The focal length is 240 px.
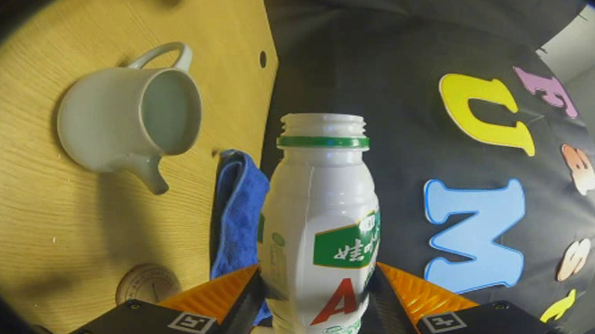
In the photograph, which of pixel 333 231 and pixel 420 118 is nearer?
pixel 333 231

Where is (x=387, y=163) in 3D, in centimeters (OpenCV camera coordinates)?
(18.8, -1.3, 46.8)

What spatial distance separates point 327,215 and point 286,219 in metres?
0.017

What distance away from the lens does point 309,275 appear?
0.307ft

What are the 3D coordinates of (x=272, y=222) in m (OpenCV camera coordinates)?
(-0.011, 0.027, 0.100)

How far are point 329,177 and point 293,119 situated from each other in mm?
32

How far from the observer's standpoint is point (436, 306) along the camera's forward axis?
7.1 cm

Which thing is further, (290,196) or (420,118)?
(420,118)

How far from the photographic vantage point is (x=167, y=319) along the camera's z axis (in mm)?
57

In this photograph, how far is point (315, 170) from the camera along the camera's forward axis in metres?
0.094

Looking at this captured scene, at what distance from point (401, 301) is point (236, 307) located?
0.077 m

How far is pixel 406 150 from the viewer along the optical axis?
1.533ft

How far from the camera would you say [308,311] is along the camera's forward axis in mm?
97

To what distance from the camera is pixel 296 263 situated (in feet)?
0.305

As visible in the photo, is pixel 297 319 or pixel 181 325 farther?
pixel 297 319

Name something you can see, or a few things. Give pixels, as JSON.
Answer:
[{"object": "teapot", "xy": [131, 115]}, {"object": "coaster", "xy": [147, 284]}, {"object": "white uncapped water bottle", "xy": [322, 234]}]

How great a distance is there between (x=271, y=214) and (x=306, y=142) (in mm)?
38

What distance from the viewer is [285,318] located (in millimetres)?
105
